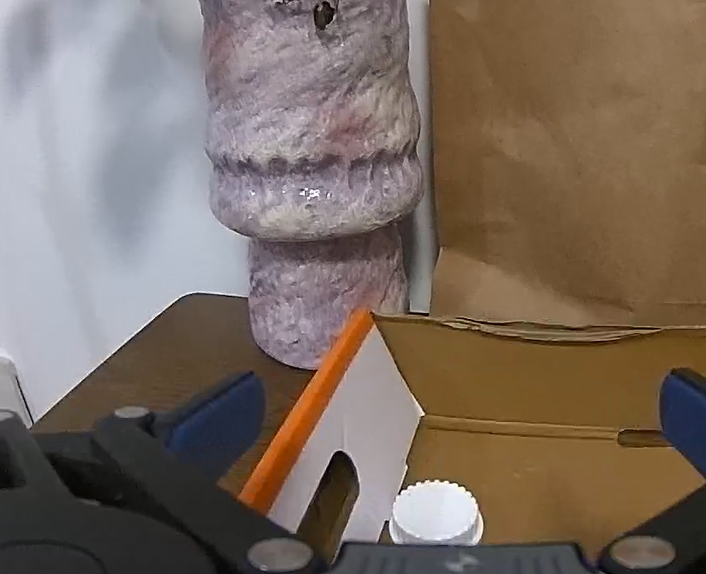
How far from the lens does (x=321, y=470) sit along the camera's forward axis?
233mm

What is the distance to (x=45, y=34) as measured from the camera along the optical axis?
500 mm

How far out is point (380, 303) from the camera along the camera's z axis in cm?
38.8

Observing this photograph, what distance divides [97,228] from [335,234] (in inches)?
13.07

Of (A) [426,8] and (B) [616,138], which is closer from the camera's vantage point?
(B) [616,138]

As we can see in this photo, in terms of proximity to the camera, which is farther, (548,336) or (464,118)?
(464,118)

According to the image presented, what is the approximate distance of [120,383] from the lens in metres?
0.39

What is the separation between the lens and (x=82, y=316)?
62.4cm

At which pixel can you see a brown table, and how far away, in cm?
(169, 357), 42.0 cm

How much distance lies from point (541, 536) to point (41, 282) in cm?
58.3

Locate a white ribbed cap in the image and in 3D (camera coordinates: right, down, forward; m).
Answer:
(437, 511), at (0.033, 0.096, 0.252)

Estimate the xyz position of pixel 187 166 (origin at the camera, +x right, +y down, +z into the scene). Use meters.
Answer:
(-0.140, -0.097, 0.499)

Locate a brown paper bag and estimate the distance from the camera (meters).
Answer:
(593,125), 0.317 meters

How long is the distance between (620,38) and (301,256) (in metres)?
0.22

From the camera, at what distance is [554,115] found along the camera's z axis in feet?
1.07

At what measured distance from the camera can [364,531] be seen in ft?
0.81

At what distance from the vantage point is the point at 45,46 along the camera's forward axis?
50.5 centimetres

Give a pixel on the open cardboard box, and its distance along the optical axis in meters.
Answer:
[634, 361], 0.281 meters

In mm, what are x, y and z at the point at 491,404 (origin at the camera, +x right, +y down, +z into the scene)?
(71, 62, 315)

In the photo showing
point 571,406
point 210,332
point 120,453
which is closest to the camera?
point 120,453

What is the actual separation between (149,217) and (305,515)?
388 mm
